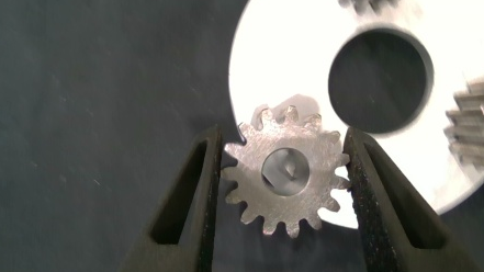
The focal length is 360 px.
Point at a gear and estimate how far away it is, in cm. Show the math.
Pixel: (290, 156)
Opposite edges: (285, 110), (285, 227)
Size in the image = 227 − 110 = 117 px
Physical size ≈ 3.7 cm
Distance from the camera = focal length × physical size / size in the image = 360 × 3.7 / 117 = 11.4 cm
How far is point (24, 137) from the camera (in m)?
0.169
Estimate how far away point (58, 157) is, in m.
0.171
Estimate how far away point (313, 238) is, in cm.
18.1
